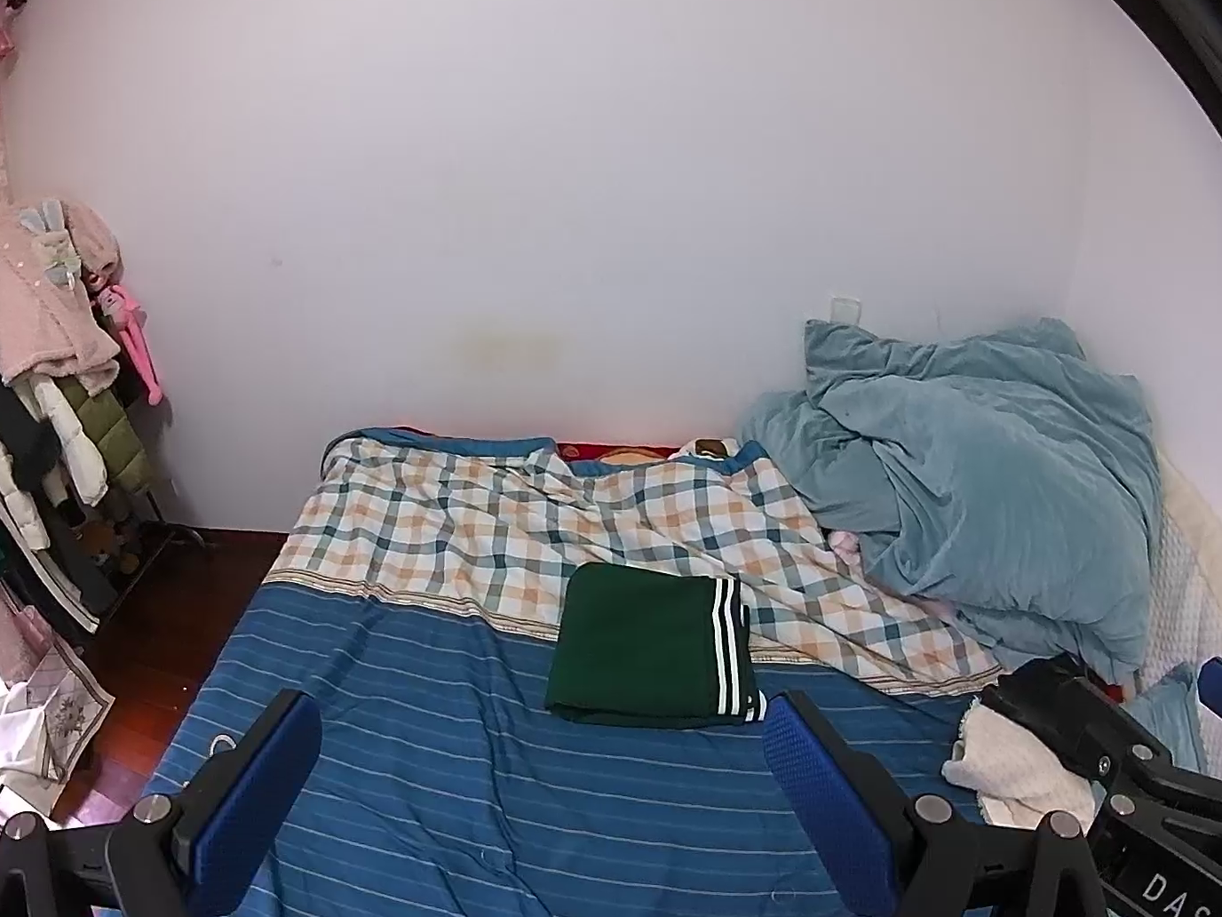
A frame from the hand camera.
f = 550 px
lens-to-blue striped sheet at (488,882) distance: 55.9 centimetres.
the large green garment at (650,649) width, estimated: 27.9 centimetres.
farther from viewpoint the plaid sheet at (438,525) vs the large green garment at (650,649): The plaid sheet.
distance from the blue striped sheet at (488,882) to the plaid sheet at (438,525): 67.3 centimetres.
